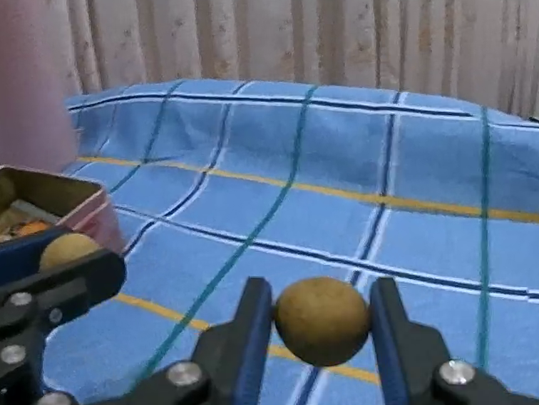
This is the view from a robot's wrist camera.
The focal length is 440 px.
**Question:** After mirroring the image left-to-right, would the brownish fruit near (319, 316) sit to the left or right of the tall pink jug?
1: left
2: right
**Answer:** 1: left

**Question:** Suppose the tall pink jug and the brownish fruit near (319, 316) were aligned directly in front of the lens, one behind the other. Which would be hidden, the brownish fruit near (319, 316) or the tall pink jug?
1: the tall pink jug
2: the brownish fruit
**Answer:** 1: the tall pink jug

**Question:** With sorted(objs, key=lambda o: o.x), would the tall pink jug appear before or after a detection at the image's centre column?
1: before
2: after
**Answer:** 1: before

